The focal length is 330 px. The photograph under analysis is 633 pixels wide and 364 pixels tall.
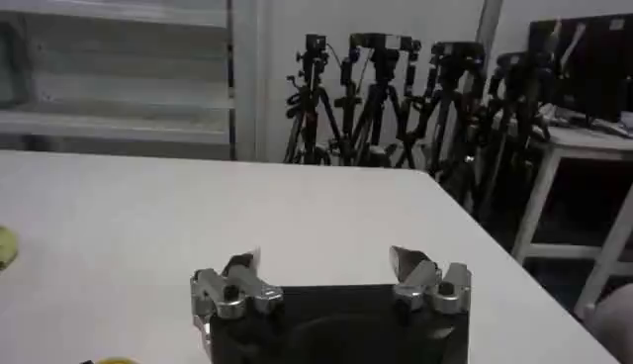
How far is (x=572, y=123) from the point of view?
149.9 cm

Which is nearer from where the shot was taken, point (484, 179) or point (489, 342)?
point (489, 342)

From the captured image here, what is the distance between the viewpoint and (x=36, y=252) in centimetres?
36.0

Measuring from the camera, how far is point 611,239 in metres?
1.303

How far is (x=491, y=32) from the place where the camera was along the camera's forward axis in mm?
1535

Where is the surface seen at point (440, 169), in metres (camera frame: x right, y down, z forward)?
(0.464, -0.072, 1.265)

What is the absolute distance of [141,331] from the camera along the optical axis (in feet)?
0.898

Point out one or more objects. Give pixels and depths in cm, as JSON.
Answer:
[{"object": "shirt", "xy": [5, 247], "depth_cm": 35.2}]

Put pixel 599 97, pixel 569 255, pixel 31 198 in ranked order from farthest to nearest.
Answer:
pixel 569 255 → pixel 599 97 → pixel 31 198

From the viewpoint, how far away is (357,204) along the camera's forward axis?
0.534 metres

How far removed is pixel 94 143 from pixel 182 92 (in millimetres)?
454

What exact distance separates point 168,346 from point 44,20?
5.198ft

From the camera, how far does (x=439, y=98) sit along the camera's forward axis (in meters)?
1.280

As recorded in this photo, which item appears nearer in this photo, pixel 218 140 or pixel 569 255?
pixel 218 140

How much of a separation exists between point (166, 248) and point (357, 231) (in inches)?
9.55

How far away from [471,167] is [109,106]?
1.423 metres

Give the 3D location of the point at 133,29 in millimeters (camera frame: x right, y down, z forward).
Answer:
(-746, -632, 1290)

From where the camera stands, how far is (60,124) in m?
1.067
